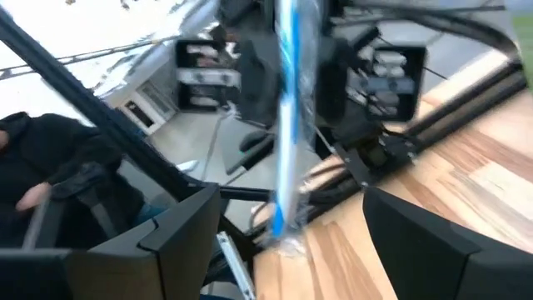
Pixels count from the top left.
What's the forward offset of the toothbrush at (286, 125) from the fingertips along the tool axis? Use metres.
approximately 0.031 m
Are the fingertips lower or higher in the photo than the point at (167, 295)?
higher
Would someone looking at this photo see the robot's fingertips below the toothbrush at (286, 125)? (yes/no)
yes
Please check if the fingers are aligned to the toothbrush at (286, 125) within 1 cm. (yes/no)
no
